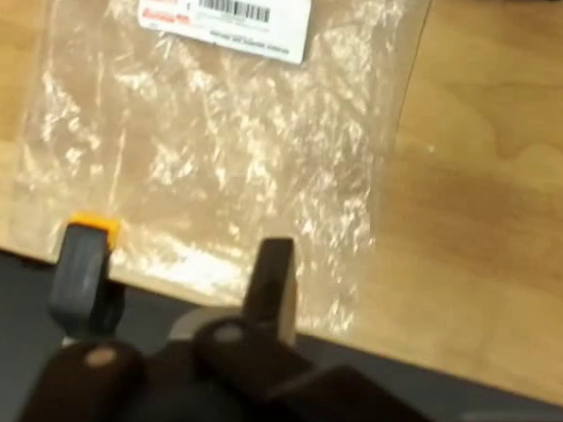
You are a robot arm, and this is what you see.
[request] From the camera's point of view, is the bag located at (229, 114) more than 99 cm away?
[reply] nope
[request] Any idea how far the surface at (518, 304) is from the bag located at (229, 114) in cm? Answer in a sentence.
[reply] Taking depth into account, the surface at (518, 304) and the bag located at (229, 114) are 23.1 cm apart.
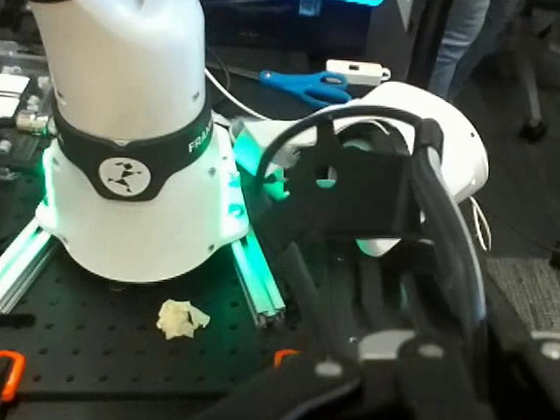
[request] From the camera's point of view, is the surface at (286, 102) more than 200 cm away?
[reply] nope
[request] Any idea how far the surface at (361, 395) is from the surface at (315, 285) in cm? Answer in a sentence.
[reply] Taking depth into account, the surface at (361, 395) and the surface at (315, 285) are 54.4 cm apart.
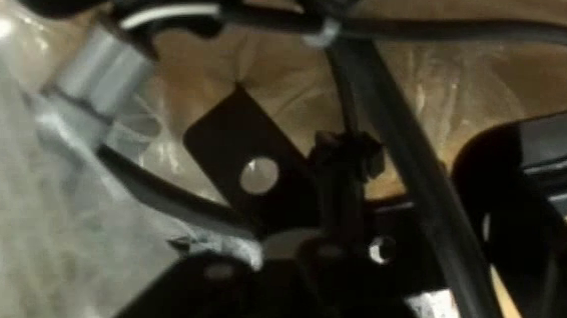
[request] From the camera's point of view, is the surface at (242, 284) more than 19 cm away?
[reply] nope
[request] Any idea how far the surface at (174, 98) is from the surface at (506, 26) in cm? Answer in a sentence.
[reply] Taking depth into account, the surface at (174, 98) and the surface at (506, 26) are 9.0 cm apart.
